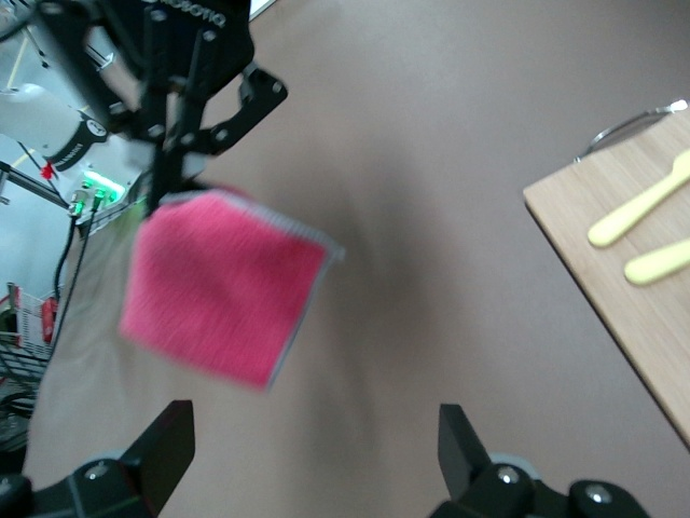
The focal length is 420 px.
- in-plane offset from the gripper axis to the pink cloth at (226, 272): left 5.3 cm, then up 4.6 cm
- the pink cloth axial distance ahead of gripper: 6.6 cm
